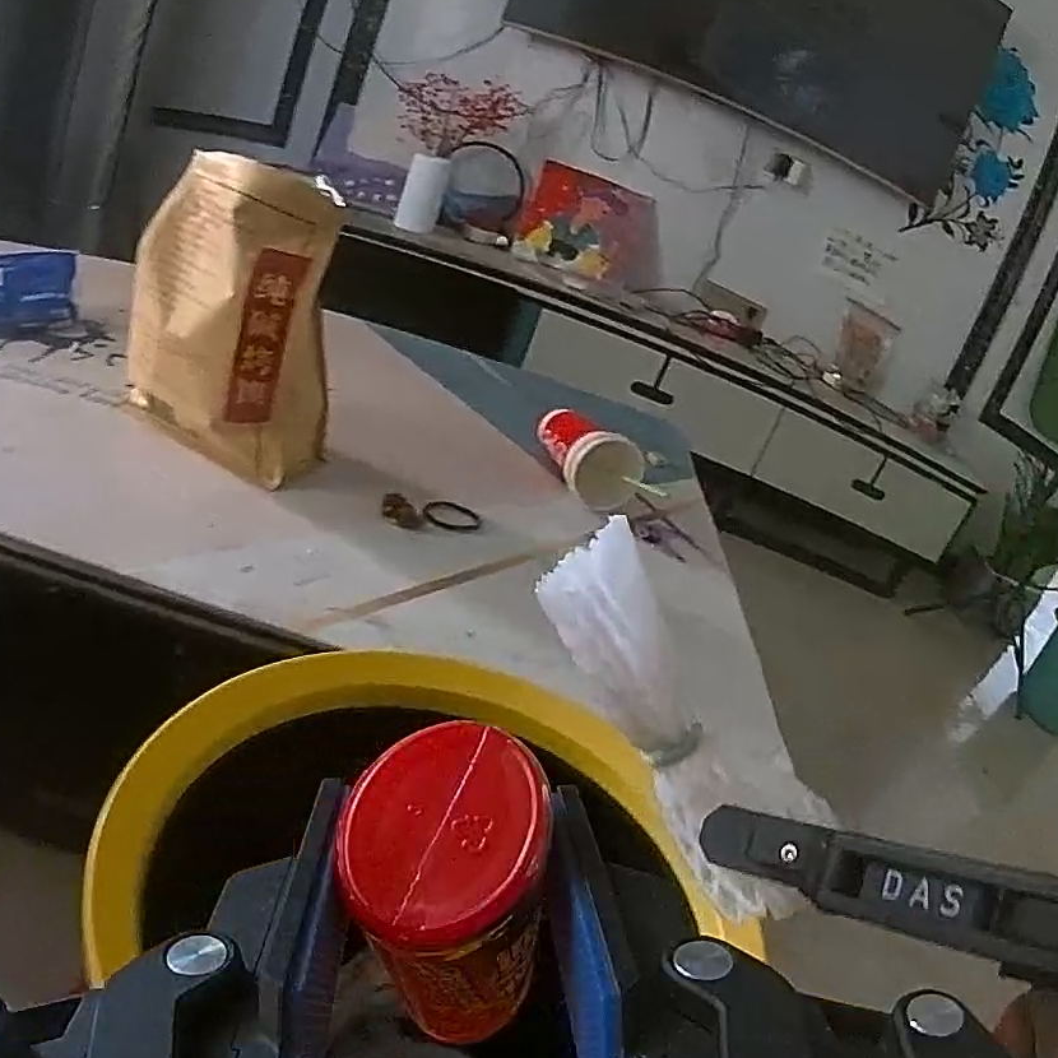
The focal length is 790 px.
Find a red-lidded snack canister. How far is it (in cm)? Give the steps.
Position in the image: (445, 850)
Edges: (335, 870), (542, 893)
Size in the image = sqrt((542 - 335)^2 + (893 - 870)^2) = 208 px
Physical size ≈ 2.6 cm
Depth = focal length * physical size / size in the image = 790 * 2.6 / 208 = 9.9 cm
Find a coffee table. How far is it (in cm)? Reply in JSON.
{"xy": [75, 493], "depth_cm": 54.8}
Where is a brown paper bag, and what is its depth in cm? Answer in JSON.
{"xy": [235, 328], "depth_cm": 55.2}
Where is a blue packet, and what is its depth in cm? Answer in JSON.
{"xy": [12, 289], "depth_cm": 73.0}
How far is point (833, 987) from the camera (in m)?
0.95
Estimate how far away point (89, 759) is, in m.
0.61
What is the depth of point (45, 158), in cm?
156.1
